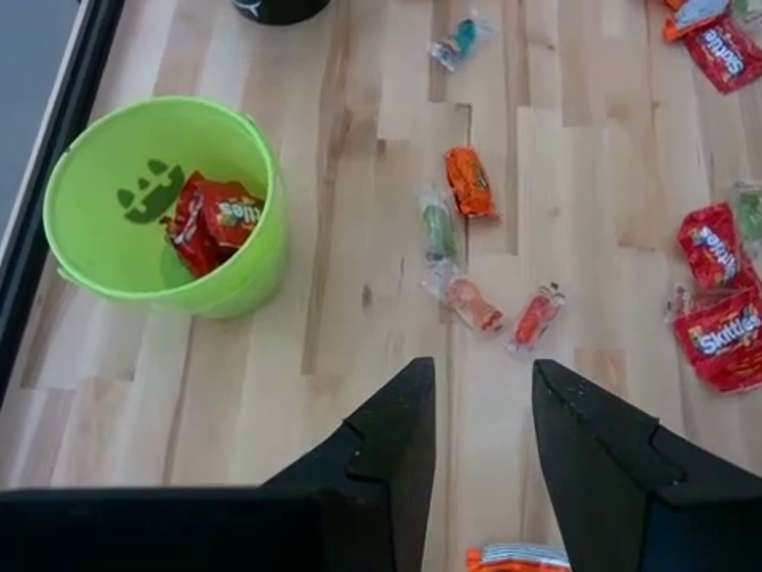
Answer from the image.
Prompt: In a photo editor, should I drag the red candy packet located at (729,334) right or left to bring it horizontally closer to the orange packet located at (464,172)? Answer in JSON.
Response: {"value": "left"}

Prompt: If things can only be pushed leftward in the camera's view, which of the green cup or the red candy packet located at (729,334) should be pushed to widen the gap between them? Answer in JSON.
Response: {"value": "the green cup"}

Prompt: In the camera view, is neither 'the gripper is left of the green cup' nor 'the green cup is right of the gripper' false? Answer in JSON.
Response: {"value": "no"}

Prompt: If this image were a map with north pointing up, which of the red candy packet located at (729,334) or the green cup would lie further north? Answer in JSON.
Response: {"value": "the green cup"}

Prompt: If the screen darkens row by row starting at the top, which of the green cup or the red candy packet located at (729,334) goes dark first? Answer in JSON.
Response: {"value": "the green cup"}

